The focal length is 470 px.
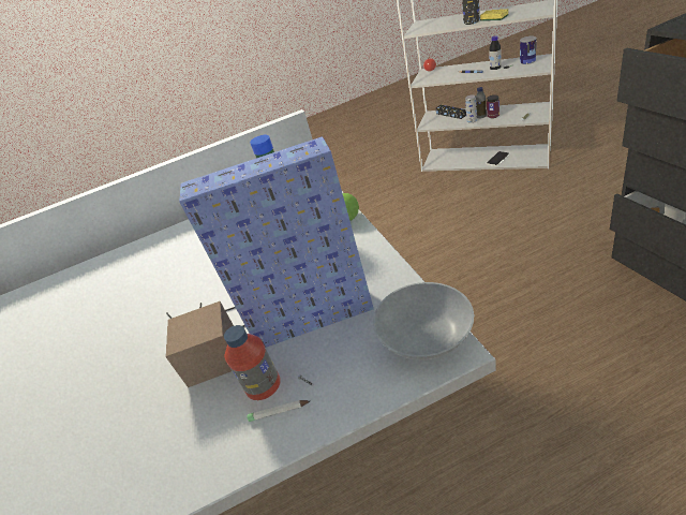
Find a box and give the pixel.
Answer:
[198, 343]

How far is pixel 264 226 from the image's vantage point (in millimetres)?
648

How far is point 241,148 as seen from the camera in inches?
46.60

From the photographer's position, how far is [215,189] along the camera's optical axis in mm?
600

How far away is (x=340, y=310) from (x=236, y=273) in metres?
0.188

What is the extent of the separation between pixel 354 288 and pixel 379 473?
0.894 m

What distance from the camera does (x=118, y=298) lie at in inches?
38.90

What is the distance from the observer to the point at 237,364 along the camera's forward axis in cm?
64.8

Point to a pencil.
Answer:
[277, 410]

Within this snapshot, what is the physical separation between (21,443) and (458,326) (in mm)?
711

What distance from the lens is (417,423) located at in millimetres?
1503

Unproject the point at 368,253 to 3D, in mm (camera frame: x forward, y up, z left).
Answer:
(909, 7, -49)

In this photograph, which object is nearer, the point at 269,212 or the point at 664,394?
the point at 269,212

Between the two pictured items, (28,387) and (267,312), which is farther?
(28,387)

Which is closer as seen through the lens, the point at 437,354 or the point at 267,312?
the point at 437,354

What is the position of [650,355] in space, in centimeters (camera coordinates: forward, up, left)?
(149.7, -31.5, -98.5)

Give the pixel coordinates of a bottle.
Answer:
(251, 364)

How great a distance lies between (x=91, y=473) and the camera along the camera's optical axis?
0.667m

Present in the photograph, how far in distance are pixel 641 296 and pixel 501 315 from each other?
1.613ft

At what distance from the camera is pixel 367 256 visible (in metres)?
0.902
